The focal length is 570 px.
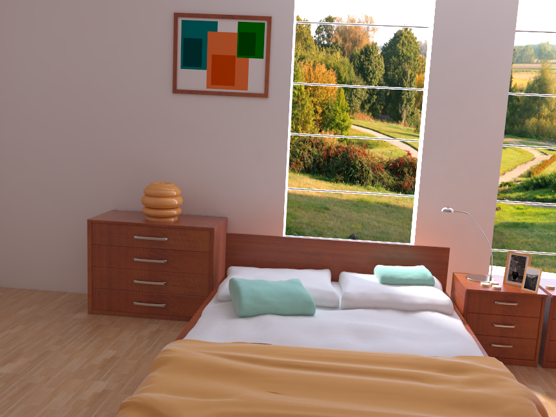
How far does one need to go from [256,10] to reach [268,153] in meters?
0.93

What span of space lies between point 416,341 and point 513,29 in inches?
84.3

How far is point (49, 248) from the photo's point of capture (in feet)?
13.5

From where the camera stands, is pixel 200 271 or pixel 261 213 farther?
pixel 261 213

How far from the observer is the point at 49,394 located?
8.64 feet

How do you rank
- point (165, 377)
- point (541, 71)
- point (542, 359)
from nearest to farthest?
point (165, 377)
point (542, 359)
point (541, 71)

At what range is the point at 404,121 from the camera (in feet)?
18.9

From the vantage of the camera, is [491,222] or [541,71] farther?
[541,71]

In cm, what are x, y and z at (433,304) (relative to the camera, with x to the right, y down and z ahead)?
(84, 52, 305)

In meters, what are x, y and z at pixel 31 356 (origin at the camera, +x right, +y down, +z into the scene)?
(-1.30, 0.78, 3.04)

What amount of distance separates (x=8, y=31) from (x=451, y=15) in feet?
9.64

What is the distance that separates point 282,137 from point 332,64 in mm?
2205

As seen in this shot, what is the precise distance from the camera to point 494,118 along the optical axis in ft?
12.0

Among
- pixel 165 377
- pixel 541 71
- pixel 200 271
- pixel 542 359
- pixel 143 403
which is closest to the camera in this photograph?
pixel 143 403

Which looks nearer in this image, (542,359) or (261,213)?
(542,359)

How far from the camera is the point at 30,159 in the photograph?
4032mm

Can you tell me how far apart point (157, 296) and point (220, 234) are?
557 millimetres

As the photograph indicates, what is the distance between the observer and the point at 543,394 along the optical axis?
2831 millimetres

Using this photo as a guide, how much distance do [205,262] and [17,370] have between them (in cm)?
120

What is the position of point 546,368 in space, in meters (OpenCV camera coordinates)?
(1.50, 0.90, 3.15)

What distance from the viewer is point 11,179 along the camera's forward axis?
4.07m

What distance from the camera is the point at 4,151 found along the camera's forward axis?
4.05m

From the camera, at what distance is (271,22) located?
3.73 metres
